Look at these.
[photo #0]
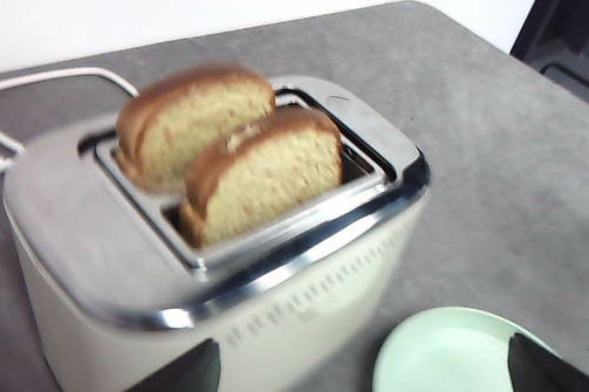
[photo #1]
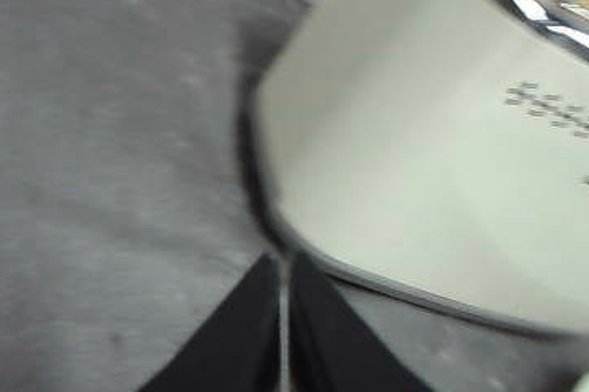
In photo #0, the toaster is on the left.
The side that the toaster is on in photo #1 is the right.
